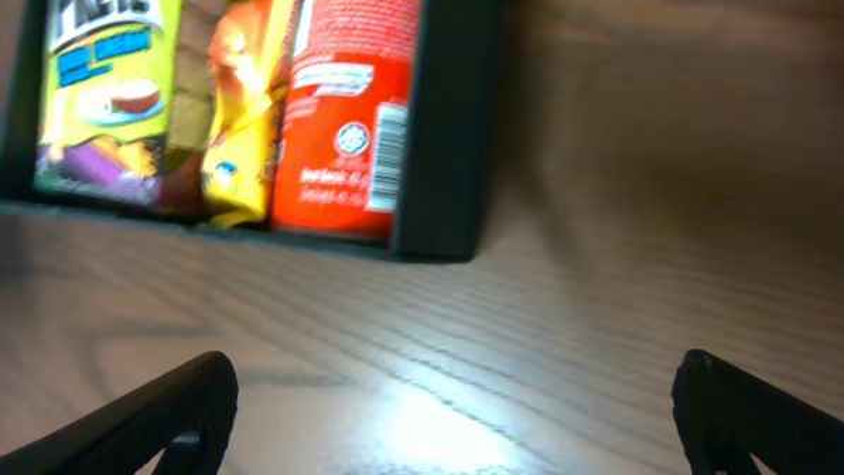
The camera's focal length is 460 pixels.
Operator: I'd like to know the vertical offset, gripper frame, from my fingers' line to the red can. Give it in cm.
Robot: 5 cm up
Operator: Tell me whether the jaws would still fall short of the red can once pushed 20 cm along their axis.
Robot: no
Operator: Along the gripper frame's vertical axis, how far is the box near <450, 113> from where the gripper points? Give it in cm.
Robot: 4 cm up
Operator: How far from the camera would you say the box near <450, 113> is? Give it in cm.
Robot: 17 cm
